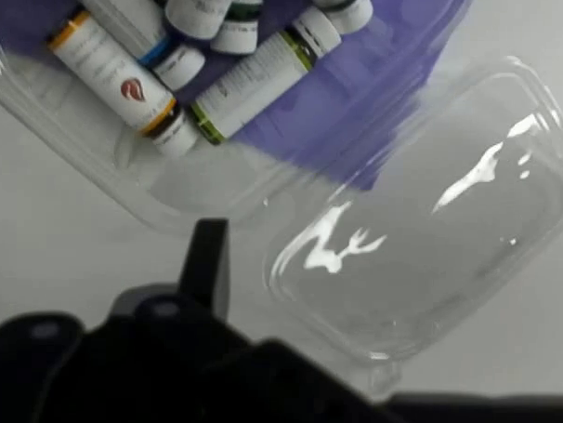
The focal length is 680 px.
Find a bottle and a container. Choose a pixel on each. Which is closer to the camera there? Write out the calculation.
Bottle: at (273, 68), depth: about 31.2 cm
Container: at (377, 133), depth: about 35.9 cm
Comparison: 31.2 < 35.9
Answer: bottle
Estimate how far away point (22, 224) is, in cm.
34.1
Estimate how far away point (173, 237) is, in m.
0.359
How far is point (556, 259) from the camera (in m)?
0.415
